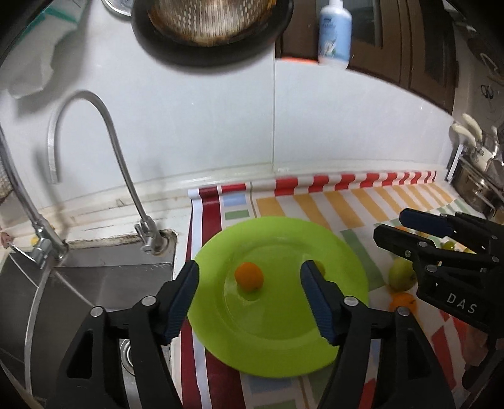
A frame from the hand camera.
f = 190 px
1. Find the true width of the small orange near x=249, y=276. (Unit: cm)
3.1 cm
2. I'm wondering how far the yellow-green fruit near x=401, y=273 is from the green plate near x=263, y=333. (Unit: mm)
186 mm
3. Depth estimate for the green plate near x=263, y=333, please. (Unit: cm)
17.7 cm
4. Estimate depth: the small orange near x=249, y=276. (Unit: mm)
207 mm
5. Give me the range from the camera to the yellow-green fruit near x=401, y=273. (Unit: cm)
18.1 cm
